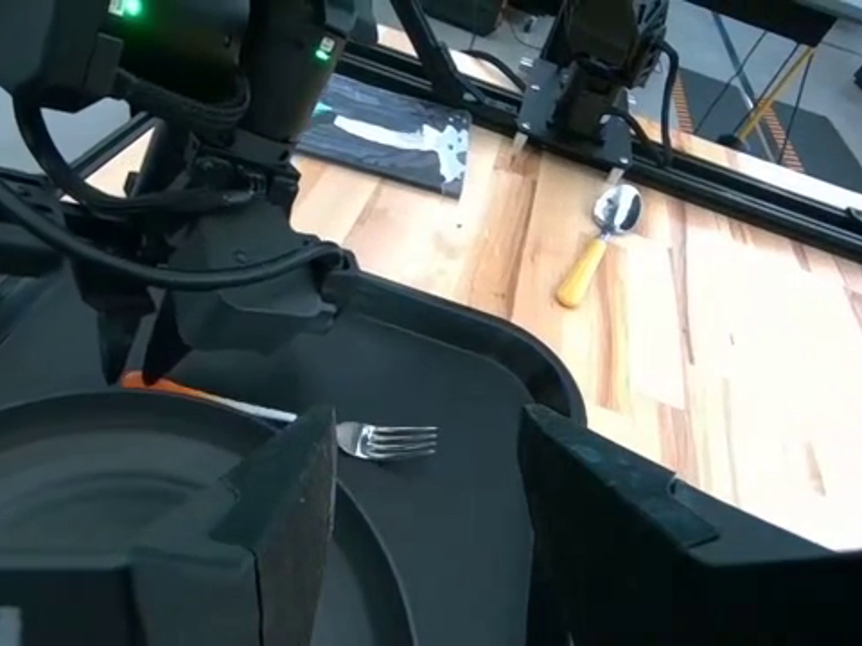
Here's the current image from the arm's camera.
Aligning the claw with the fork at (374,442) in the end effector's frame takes 1 inch to the left and 5 inches down.
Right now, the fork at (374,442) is 9 inches from the gripper tips.
